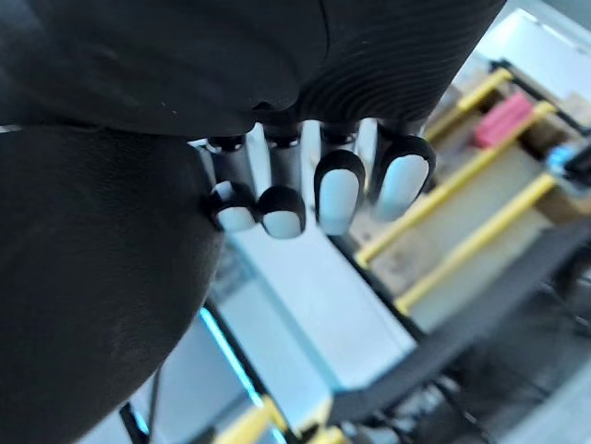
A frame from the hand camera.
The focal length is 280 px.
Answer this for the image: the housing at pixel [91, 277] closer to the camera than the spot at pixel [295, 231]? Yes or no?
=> Yes
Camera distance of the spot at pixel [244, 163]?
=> Somewhere near 9.9 centimetres.
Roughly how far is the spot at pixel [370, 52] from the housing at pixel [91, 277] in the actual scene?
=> That's roughly 7.7 centimetres.
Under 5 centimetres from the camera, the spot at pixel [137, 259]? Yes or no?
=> No
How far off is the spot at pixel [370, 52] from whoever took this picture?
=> Around 5.7 centimetres.
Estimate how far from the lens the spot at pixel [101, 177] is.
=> 6.5 centimetres, roughly.
